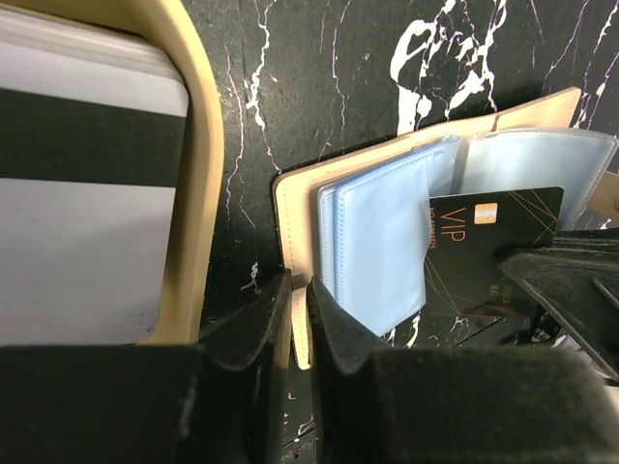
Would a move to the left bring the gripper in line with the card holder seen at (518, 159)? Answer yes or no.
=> no
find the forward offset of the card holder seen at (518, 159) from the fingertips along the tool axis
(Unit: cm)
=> Around 4.9 centimetres to go.
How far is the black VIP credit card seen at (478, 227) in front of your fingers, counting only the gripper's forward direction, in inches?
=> Estimated 1.0 inches.
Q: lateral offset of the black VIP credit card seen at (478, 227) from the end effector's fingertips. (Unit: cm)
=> It comes to 7.8 centimetres to the right.
